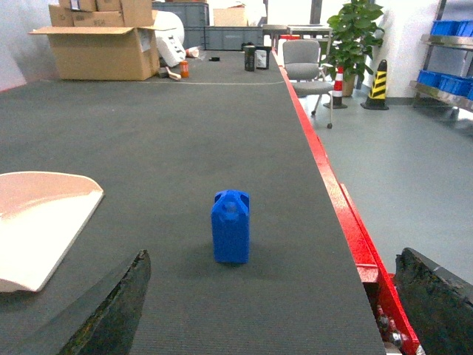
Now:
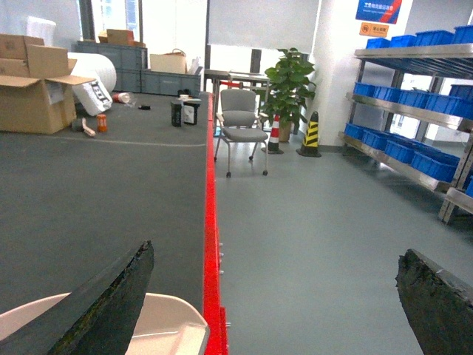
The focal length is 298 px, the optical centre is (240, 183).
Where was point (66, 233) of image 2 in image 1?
[186, 139]
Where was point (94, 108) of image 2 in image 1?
[173, 59]
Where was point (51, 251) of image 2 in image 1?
[180, 149]
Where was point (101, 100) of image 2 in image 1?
[177, 52]
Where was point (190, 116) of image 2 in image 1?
[262, 60]
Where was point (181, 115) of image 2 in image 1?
[254, 60]
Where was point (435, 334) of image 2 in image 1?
on the gripper
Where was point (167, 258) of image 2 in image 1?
[277, 154]
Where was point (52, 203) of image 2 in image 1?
[166, 121]
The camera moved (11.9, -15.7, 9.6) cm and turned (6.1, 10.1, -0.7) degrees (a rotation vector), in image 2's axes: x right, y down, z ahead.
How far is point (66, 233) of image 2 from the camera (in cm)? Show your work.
In image 1: (186, 139)
Lens distortion: small
Corrected for the turn = (186, 139) rotated by (-6.1, -10.1, 0.7) degrees = (131, 169)
Disparity in x = 131 - 66 = 65 px
Pixels from centre = 131 - 240 = -109 px
Depth = (focal length * move right - pixels from centre * move ahead) / disparity = (298 * 11.9 - (-109) * 9.6) / 65 = (3546.2 - (-1046.4)) / 65 = 4592.6 / 65 = 70.7 cm
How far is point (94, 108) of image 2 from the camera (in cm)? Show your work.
In image 1: (173, 59)
Lens distortion: small
Corrected for the turn = (173, 59) rotated by (-6.1, -10.1, 0.7) degrees = (120, 88)
Disparity in x = 120 - 94 = 26 px
Pixels from centre = 120 - 240 = -120 px
Depth = (focal length * move right - pixels from centre * move ahead) / disparity = (298 * 11.9 - (-120) * 9.6) / 26 = (3546.2 - (-1152)) / 26 = 4698.2 / 26 = 180.7 cm
